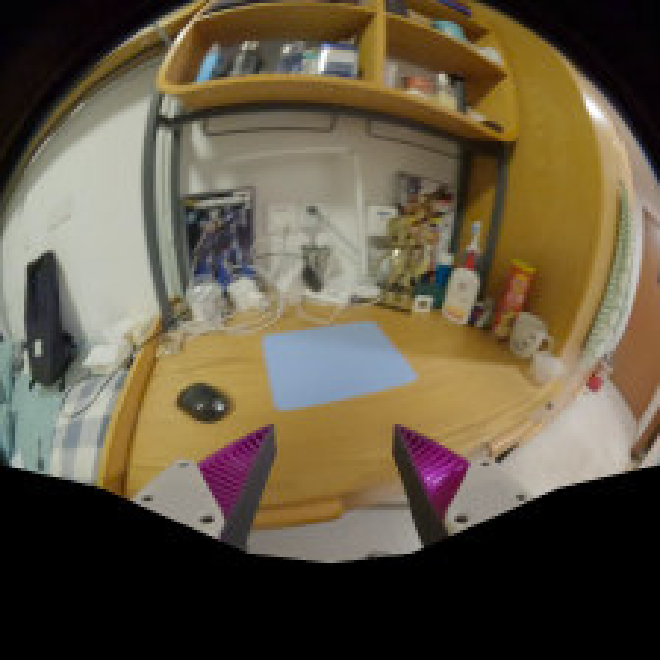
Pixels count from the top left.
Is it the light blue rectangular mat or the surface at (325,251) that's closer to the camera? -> The light blue rectangular mat
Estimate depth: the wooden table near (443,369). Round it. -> 0.49m
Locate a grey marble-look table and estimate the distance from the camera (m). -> I can't spot any grey marble-look table.
